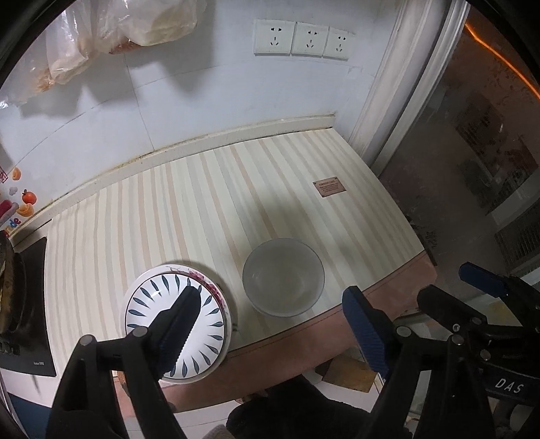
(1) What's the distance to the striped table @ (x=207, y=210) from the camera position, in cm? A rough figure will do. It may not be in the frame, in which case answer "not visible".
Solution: 45 cm
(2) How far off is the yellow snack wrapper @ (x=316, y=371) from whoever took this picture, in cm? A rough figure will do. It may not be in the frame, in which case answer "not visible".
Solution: not visible
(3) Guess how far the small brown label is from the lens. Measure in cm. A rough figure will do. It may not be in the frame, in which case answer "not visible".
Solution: 51 cm
